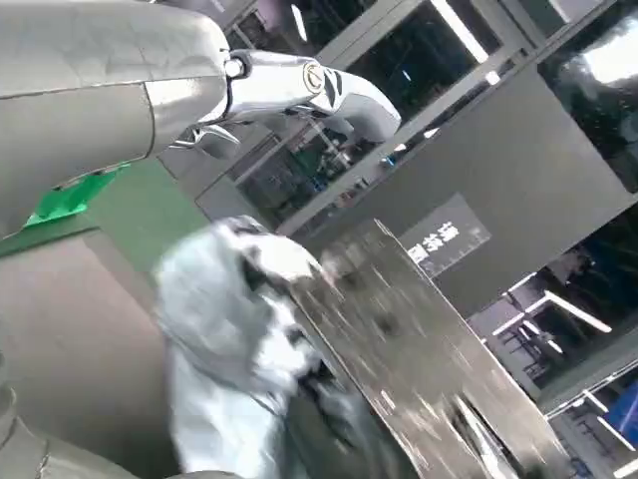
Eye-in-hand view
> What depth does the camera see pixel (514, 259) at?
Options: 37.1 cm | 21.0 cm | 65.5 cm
37.1 cm
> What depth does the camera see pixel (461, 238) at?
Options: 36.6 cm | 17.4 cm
36.6 cm
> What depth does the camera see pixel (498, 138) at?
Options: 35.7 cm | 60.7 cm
35.7 cm
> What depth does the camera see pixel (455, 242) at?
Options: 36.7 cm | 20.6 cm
36.7 cm
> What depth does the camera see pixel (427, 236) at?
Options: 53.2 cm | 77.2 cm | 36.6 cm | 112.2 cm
36.6 cm
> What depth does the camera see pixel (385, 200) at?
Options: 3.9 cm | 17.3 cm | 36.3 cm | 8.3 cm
36.3 cm
